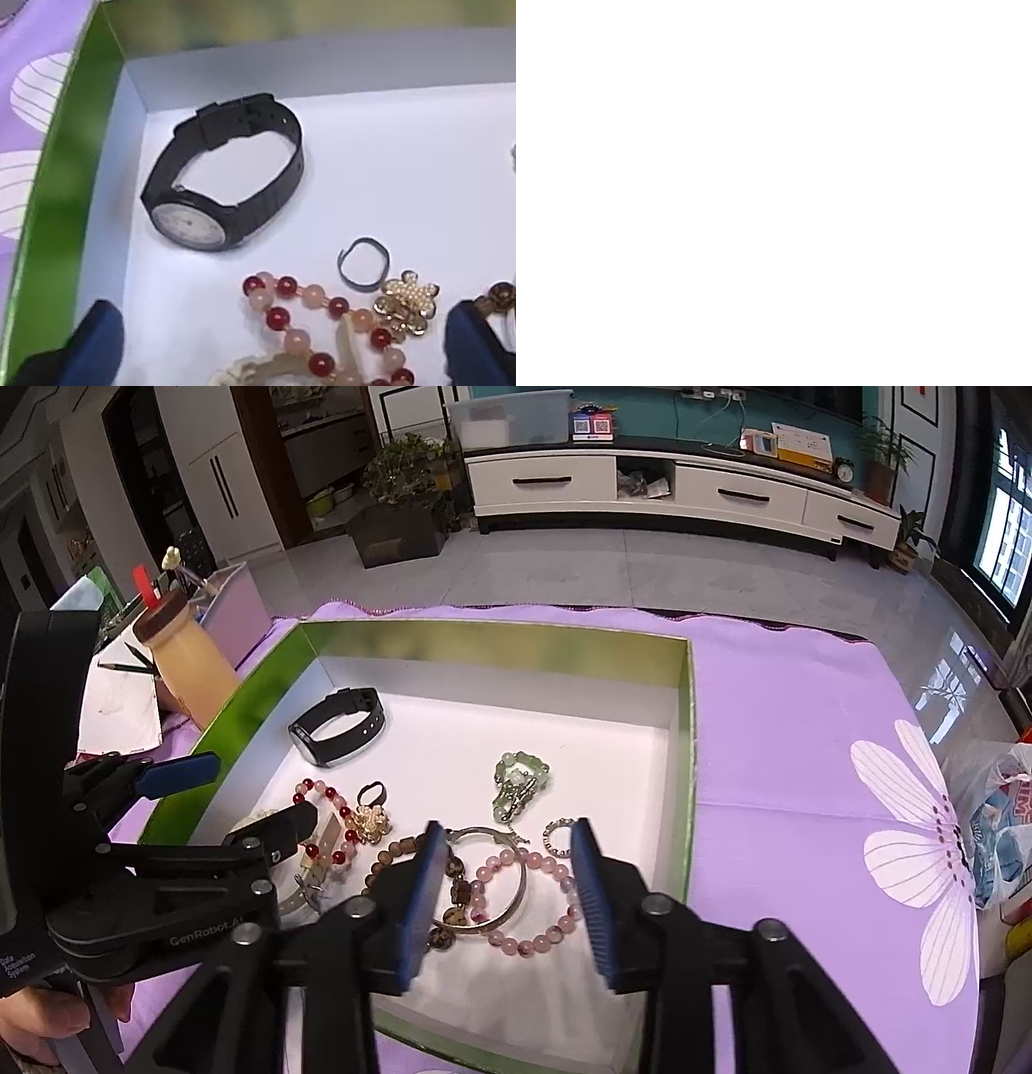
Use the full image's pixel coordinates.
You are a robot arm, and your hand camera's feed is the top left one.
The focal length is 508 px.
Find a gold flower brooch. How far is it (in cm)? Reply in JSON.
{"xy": [406, 304], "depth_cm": 17.0}
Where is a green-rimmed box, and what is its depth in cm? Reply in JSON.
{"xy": [52, 177], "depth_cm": 14.7}
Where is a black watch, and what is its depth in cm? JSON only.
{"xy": [229, 181], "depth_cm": 21.9}
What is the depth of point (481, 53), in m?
0.220
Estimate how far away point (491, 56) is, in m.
0.221
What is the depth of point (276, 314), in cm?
15.6
